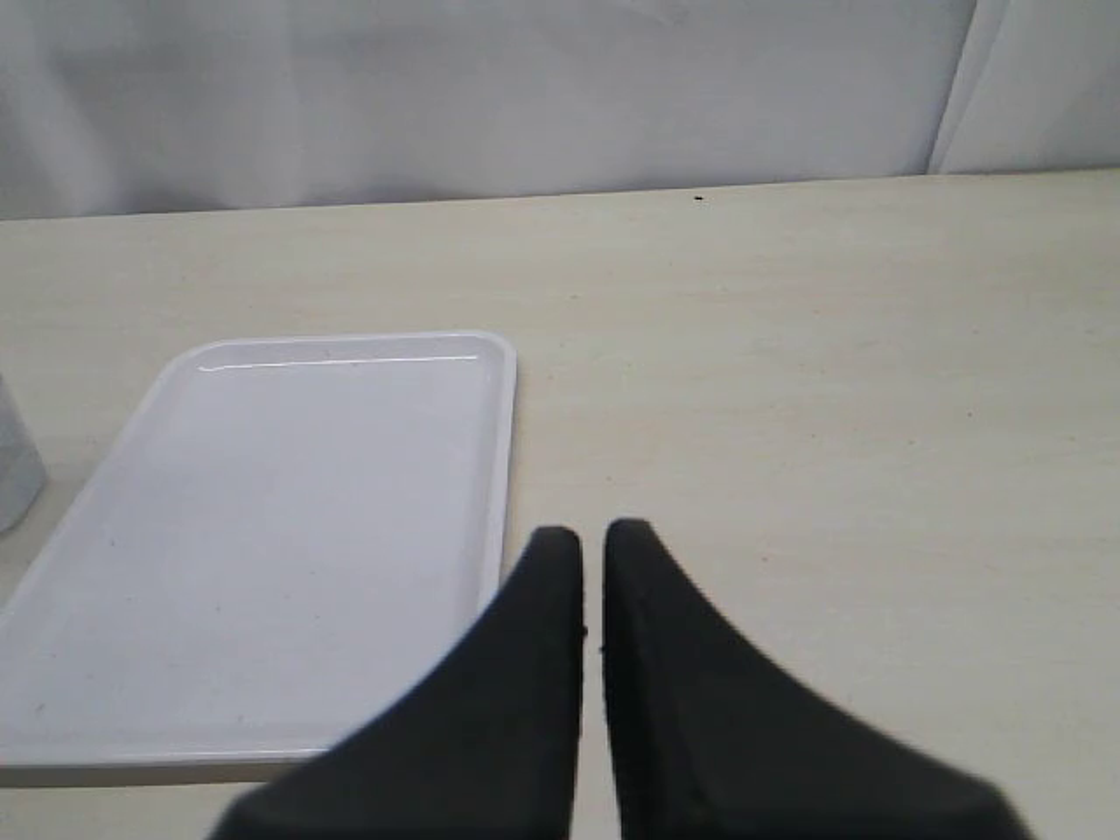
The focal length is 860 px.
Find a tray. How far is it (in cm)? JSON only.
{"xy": [277, 550], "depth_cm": 38.2}
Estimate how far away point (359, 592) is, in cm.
35.9
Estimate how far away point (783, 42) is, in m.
0.62
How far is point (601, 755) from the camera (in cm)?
29.8
